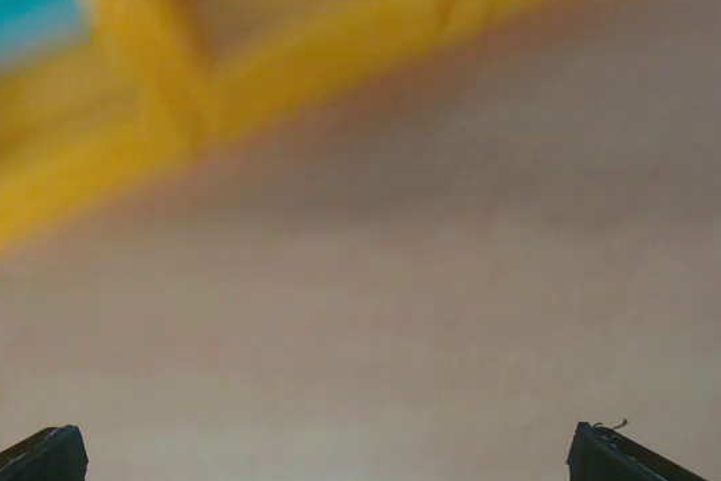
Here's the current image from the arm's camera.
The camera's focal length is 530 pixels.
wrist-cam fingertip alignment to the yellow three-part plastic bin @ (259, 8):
left by 31 mm, then up by 74 mm
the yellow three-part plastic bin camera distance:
241 mm
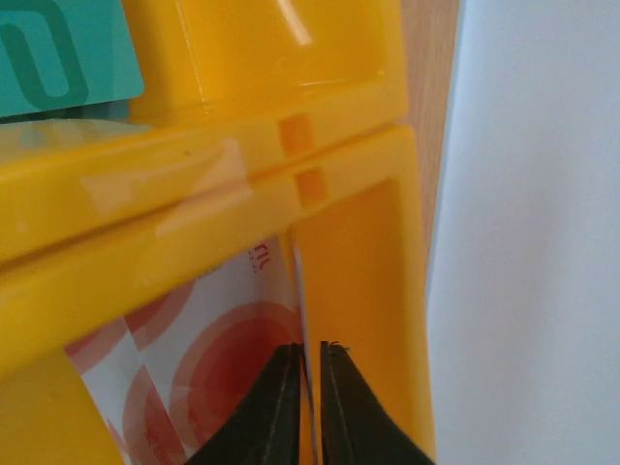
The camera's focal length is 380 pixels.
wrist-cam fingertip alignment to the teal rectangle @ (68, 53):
left by 57 mm, then up by 71 mm
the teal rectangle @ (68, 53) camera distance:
89 mm
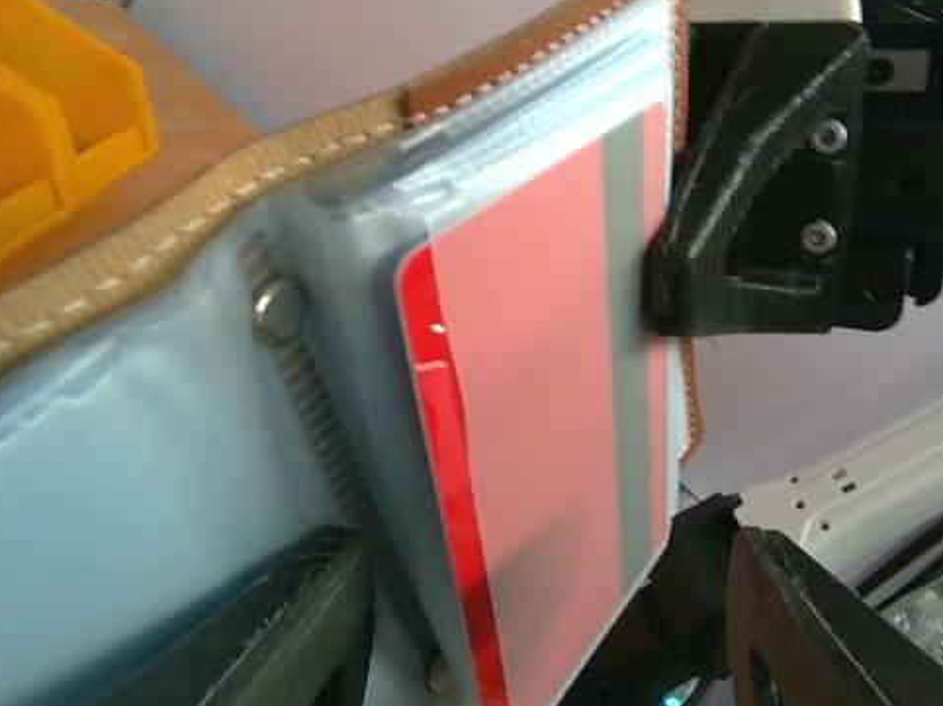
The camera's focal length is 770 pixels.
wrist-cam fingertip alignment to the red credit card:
left by 1 mm, then up by 24 mm
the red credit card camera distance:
91 mm
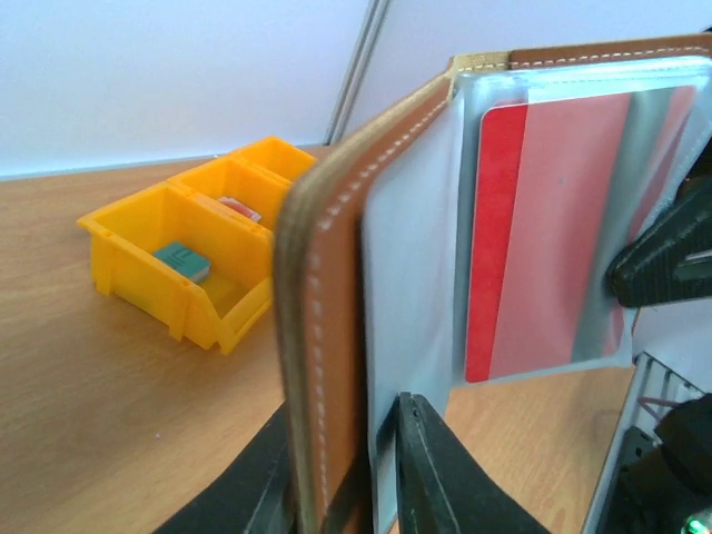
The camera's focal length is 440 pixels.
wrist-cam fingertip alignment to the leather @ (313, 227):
left by 5 mm, then up by 52 mm
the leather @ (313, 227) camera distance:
55 mm
